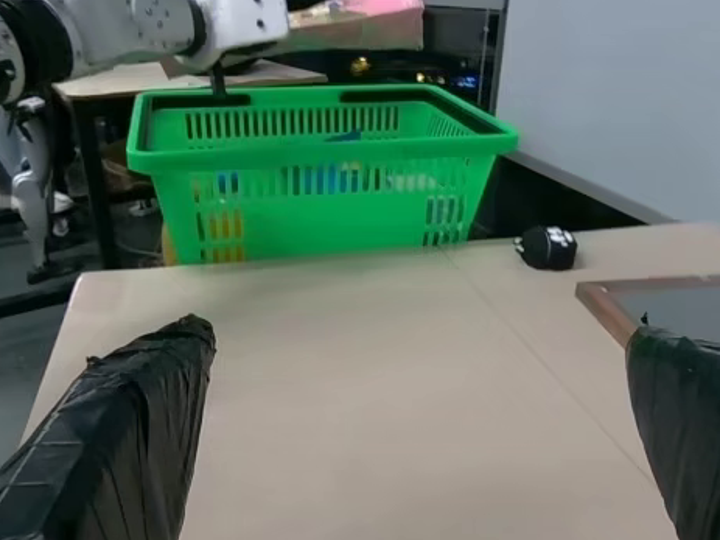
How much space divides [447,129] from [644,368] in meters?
0.711

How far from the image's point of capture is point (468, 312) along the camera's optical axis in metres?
0.551

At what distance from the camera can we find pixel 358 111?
0.853 meters

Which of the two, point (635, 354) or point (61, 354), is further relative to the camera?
point (61, 354)

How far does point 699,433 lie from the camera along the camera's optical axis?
78mm

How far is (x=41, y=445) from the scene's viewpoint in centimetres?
6.3

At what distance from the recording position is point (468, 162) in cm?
64.7

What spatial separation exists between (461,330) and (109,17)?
35.5 centimetres

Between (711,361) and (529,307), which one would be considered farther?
(529,307)

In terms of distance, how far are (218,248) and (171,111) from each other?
0.246 m

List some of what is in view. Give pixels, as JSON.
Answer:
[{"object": "green basket", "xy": [321, 154]}, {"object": "pink box", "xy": [366, 11]}]

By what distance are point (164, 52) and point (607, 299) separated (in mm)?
420

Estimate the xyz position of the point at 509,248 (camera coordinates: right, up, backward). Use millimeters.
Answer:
(163, 23, -675)

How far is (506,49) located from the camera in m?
1.306

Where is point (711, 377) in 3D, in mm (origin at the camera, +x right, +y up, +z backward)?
(44, -13, -77)

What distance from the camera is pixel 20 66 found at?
373 mm

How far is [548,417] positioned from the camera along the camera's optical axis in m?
0.412

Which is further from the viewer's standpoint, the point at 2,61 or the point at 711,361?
the point at 2,61
